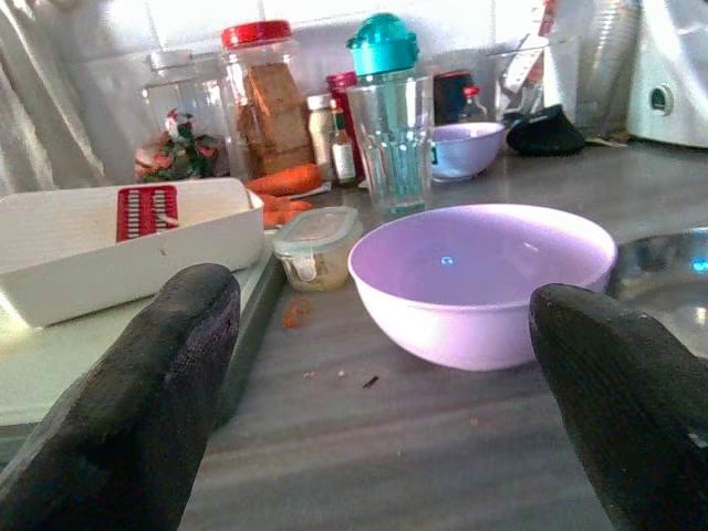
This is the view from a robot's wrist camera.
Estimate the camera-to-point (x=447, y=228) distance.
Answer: ~30.9 centimeters.
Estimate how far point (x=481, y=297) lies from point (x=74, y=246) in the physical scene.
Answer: ~30.5 centimeters.
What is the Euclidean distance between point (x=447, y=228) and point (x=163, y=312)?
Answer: ~25.6 centimeters.
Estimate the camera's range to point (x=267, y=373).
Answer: ~27.7 centimeters.
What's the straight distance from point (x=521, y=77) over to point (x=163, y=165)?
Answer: ~55.1 centimeters.
